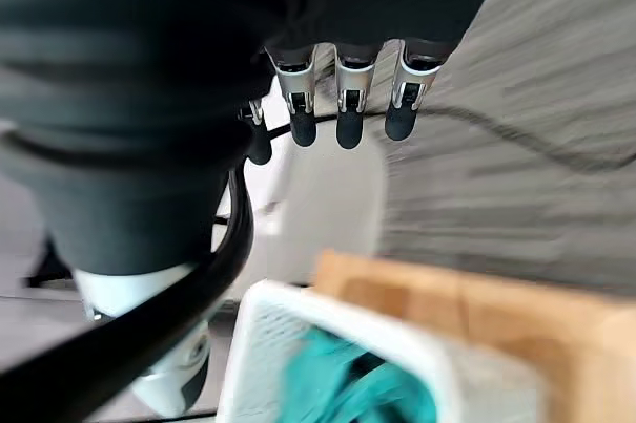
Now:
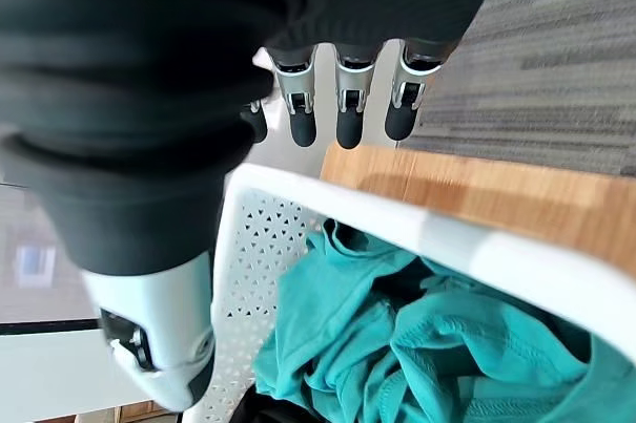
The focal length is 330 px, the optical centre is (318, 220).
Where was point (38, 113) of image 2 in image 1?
on the gripper
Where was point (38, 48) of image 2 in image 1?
on the gripper
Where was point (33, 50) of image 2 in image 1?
on the gripper
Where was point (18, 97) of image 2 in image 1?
on the gripper
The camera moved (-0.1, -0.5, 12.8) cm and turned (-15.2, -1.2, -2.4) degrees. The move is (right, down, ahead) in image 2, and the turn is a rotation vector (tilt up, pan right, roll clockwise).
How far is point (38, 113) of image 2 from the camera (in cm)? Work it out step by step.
In image 1: it moves with the camera, so can't triangulate
Estimated depth ≈ 4.6 cm
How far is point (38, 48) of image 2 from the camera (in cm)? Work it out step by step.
In image 1: it moves with the camera, so can't triangulate
Estimated depth ≈ 4.3 cm
